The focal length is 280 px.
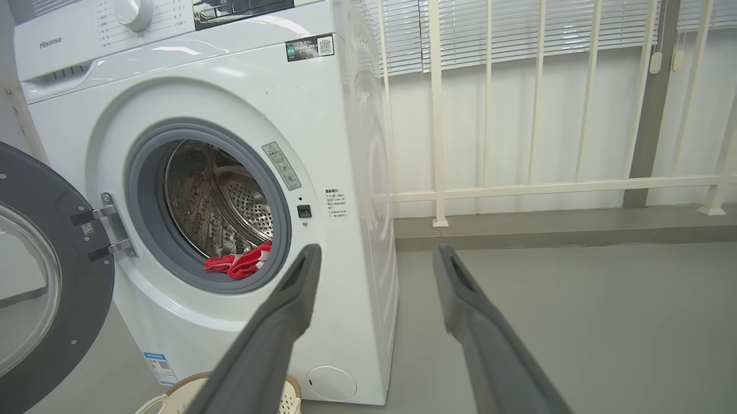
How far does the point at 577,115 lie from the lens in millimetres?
1122

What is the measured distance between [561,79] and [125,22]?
1.344m

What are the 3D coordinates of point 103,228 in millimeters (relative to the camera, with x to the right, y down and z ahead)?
(-501, 44, 512)

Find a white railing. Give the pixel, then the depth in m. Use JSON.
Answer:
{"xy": [535, 187], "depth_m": 1.146}

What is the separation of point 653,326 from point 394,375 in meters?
0.652

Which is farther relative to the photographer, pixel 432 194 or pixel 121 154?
pixel 432 194

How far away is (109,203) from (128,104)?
0.680 ft

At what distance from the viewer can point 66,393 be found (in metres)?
0.712

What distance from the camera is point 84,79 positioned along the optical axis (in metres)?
0.448

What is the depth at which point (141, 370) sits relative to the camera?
2.524 feet

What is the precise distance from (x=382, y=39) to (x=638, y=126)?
107.0cm

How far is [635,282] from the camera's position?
0.825 metres

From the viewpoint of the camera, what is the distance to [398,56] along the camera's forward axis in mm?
1098

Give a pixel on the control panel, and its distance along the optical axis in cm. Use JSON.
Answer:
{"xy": [144, 23], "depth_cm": 39.7}

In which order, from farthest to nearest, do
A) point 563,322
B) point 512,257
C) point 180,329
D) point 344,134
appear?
point 512,257, point 563,322, point 180,329, point 344,134

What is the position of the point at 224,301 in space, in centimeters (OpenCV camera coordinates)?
(-29.1, 19.6, 56.5)

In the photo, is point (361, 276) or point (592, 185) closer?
point (361, 276)

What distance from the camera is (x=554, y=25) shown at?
1.024 meters

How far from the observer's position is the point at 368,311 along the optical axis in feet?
1.609
